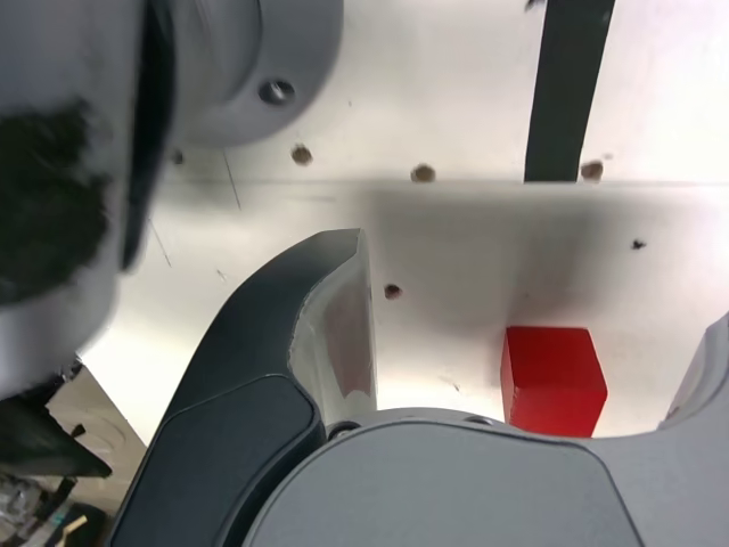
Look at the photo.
Quick one: depth of the point at 719,209, in centimetres? -> About 17.2 cm
Quick one: depth of the point at 494,410, in centimetres? -> About 27.9 cm
Quick one: depth of the point at 726,251, in centimetres? -> About 18.3 cm
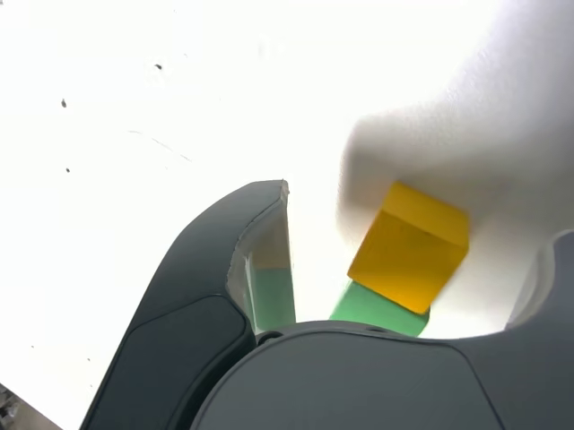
Quick one: depth of the point at 206,59, in centimetres? -> About 20.0 cm
Quick one: depth of the point at 313,228, in centimetres? -> About 21.7 cm
Quick one: depth of the point at 63,31, in centimetres? -> About 23.7 cm
